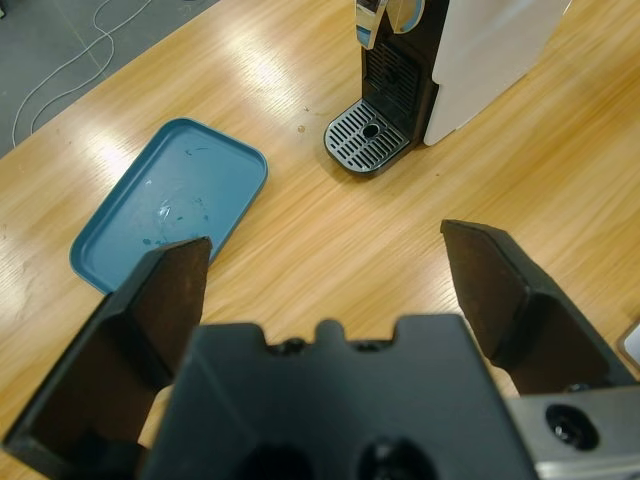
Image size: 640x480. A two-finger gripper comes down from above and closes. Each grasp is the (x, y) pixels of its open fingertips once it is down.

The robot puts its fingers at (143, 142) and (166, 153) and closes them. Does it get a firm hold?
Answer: Yes

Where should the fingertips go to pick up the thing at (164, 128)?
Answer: [[120, 174], [145, 177]]

